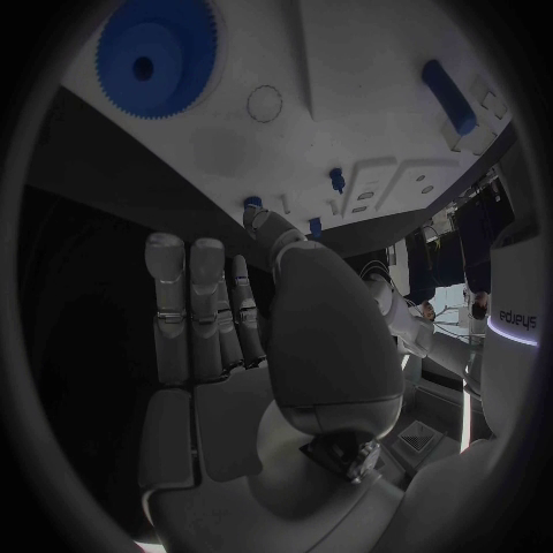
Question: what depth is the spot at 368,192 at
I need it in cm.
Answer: Estimated at 17.4 cm.

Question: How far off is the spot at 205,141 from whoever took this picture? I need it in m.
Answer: Estimated at 0.091 m.

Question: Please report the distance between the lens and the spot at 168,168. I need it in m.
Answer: I'd say 0.103 m.

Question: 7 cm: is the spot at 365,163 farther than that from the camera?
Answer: yes

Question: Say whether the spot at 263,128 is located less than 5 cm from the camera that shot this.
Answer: no

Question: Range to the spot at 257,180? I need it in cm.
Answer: About 14.5 cm.

